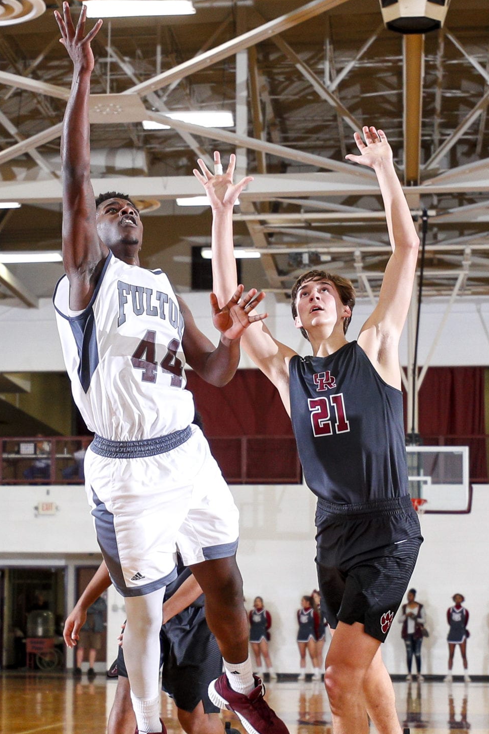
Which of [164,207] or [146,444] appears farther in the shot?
[164,207]

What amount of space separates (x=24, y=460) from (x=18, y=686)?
16.9ft

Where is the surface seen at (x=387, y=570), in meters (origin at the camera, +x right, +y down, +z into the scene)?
(0.59, 0.84, 4.11)

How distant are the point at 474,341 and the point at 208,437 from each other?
5860 millimetres

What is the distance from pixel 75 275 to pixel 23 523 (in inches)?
675

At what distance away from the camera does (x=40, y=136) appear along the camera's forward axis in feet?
40.8

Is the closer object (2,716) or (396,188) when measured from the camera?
(396,188)

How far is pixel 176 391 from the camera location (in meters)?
3.97

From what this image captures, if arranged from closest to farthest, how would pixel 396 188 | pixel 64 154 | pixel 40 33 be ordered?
pixel 64 154
pixel 396 188
pixel 40 33

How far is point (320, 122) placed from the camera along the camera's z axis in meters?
17.0

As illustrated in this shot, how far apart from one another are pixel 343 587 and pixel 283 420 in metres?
17.1

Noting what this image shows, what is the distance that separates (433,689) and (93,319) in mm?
14407

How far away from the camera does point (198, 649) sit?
17.0 feet

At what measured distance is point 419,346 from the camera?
20909 mm

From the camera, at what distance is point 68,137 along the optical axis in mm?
3528

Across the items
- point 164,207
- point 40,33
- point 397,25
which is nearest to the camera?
point 397,25

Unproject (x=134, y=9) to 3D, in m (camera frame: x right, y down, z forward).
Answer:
(-1.09, -3.55, 10.03)

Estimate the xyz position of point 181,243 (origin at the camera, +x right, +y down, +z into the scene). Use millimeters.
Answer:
(-1327, -2581, 20986)

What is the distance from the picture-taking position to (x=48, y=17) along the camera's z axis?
13.6m

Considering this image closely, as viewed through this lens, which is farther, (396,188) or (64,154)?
(396,188)

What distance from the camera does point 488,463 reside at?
20.7 m

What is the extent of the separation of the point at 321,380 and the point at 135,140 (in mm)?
13462

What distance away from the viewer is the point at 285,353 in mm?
4705
